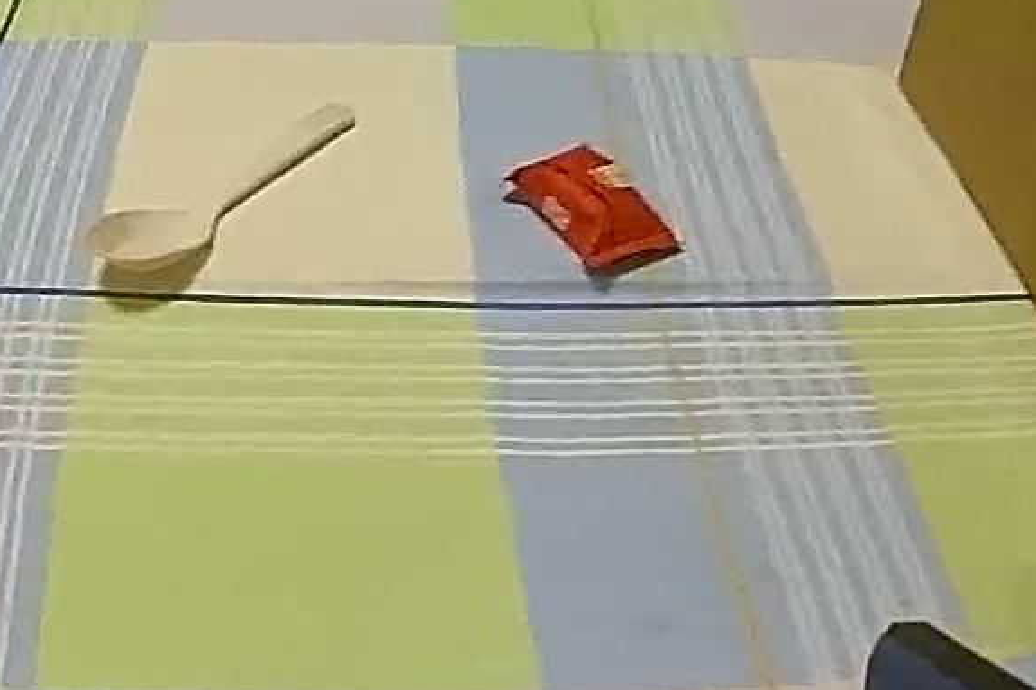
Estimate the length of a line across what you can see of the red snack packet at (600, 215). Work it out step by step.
Physical size ≈ 6.1 cm
Edge pixels: (538, 160), (650, 260)
Size in the image = √((650 − 538)² + (260 − 160)²) = 150 px
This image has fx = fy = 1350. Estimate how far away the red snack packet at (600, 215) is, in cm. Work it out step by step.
Distance from the camera = focal length × physical size / size in the image = 1350 × 6.1 / 150 = 54.9 cm
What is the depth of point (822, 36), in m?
0.677
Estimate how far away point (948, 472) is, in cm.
46.1
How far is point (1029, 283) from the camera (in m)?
0.538
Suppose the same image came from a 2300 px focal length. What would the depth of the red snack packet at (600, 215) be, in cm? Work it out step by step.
Distance from the camera = focal length × physical size / size in the image = 2300 × 6.1 / 150 = 93.5 cm
